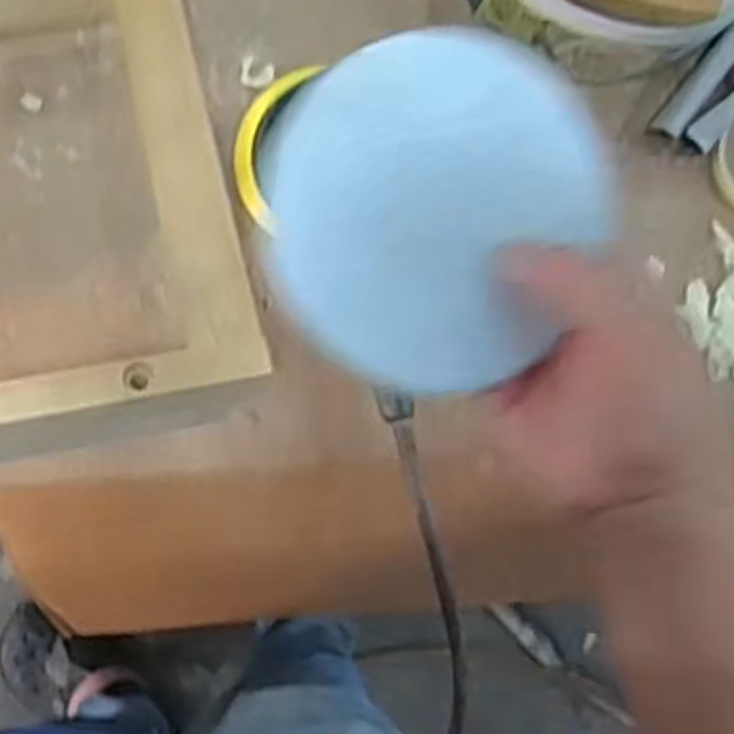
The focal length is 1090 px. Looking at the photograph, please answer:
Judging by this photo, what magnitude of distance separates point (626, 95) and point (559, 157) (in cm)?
35.9

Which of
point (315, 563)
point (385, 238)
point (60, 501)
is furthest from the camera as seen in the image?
point (315, 563)

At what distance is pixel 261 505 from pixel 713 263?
0.315 meters

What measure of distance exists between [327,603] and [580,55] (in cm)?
40.2

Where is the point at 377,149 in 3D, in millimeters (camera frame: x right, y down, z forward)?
(3, -73, 367)

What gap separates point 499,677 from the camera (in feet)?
4.128

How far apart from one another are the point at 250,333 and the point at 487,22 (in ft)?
0.971

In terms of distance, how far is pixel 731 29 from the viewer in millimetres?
682

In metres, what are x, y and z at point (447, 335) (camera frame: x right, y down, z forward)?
(0.027, -0.011, 0.381)

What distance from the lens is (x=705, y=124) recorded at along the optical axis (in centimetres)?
69.1

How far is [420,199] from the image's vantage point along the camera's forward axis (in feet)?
1.227

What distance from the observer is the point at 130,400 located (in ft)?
1.576

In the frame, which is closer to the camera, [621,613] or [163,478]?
[621,613]

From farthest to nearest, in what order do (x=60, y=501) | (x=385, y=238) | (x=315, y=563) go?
(x=315, y=563) > (x=60, y=501) > (x=385, y=238)

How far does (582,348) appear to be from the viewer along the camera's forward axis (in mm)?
381

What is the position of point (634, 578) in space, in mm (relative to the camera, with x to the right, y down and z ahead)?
(91, 73, 393)

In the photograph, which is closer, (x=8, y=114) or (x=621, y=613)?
(x=621, y=613)

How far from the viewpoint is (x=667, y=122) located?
69.3 cm

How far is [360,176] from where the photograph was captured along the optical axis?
14.43 inches

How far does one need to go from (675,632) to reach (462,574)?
0.900 metres

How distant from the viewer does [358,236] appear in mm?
369

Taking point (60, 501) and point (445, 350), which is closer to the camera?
point (445, 350)

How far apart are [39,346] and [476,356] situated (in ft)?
1.135
